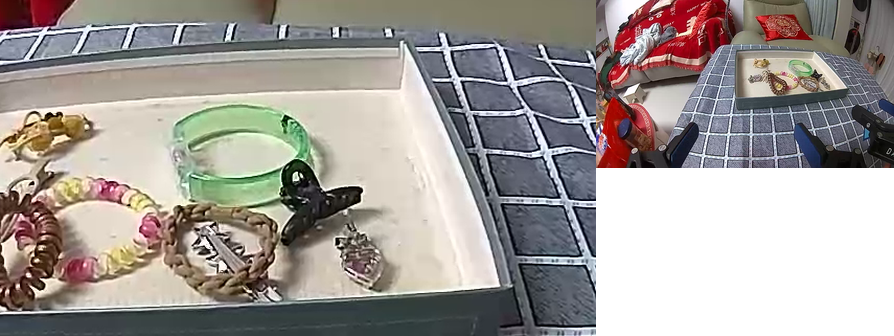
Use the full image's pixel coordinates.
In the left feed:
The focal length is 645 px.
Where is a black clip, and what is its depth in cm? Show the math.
Pixel: (316, 199)
Edges: (289, 162), (325, 221)
Span in the image = √((325 − 289)² + (221 − 162)²) = 69 px
Physical span ≈ 3.1 cm
Depth = focal length × physical span / span in the image = 645 × 3.1 / 69 = 29.0 cm
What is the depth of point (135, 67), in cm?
37.1
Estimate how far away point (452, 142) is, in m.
0.29
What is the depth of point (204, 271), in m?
0.27
